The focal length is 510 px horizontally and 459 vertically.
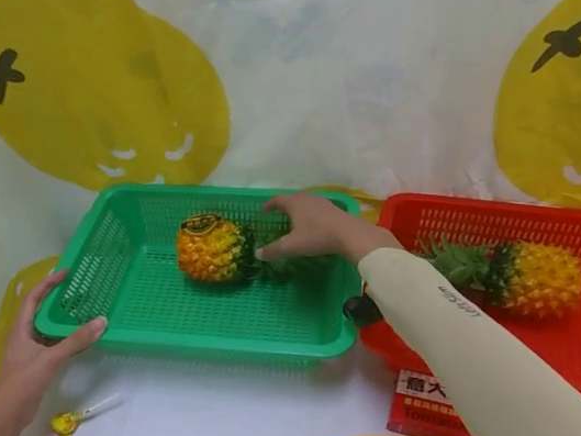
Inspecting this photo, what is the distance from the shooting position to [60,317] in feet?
1.844

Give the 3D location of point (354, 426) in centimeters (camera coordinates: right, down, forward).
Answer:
(6.8, 24.2, 52.5)

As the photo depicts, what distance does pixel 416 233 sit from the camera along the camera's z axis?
0.691 meters

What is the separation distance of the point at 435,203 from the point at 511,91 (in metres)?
0.170

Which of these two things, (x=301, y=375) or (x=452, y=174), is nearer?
(x=301, y=375)

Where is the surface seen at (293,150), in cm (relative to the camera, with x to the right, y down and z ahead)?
(0.3, -9.0, 63.7)

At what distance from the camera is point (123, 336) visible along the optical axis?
0.620m

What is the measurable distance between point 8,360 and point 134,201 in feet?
0.939

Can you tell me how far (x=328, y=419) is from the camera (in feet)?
1.741

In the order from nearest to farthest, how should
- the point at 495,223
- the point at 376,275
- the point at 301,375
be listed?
the point at 376,275 < the point at 301,375 < the point at 495,223

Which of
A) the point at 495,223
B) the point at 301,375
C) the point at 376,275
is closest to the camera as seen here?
the point at 376,275

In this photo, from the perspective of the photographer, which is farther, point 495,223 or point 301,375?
point 495,223

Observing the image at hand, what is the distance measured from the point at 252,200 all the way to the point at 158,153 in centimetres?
13.9

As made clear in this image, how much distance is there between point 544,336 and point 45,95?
677 mm

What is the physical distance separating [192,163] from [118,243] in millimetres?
159

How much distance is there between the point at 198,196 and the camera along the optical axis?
0.685m

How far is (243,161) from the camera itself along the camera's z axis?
0.660 m

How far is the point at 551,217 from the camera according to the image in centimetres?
63.9

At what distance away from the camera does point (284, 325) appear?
637mm

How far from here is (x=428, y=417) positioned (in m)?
0.511

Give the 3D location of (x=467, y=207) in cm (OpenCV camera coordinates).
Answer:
(21.7, -1.3, 65.1)

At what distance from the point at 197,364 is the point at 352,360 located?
18.3cm

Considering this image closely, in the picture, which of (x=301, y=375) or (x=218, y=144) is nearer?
(x=301, y=375)
